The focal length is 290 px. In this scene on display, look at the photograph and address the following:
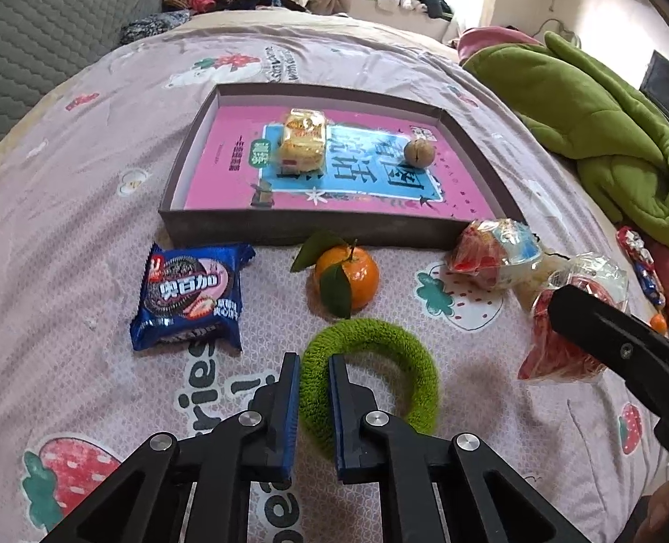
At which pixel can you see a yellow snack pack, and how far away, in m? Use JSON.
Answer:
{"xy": [302, 142], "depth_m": 0.227}

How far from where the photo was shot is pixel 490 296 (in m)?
0.197

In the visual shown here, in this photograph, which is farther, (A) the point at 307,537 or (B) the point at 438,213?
(B) the point at 438,213

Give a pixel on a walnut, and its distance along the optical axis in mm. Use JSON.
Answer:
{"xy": [418, 150], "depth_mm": 262}

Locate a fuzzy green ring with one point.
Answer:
(382, 340)

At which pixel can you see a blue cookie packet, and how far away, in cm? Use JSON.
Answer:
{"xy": [192, 295], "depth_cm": 14.3}

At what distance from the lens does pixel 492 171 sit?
0.269 m

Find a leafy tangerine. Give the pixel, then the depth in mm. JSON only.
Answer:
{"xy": [345, 276], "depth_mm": 157}

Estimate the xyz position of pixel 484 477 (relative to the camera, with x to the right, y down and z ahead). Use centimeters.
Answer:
(3.9, 5.0, 5.2)

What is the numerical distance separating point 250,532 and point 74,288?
18.3 centimetres

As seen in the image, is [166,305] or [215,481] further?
[166,305]

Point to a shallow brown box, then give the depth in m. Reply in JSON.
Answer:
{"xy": [302, 234], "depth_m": 0.193}

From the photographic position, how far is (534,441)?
5.26 inches

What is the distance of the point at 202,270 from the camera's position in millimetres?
153

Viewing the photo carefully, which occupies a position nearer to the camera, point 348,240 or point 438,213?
point 348,240

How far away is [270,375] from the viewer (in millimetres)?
146

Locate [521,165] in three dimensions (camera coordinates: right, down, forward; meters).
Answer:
(0.288, -0.166, 0.361)

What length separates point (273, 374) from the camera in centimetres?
14.6

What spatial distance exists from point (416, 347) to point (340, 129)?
9.95 inches

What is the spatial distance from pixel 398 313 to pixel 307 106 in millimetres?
276

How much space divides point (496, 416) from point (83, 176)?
15.42 inches

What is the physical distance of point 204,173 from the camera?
222 mm

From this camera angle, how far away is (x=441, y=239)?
214 millimetres
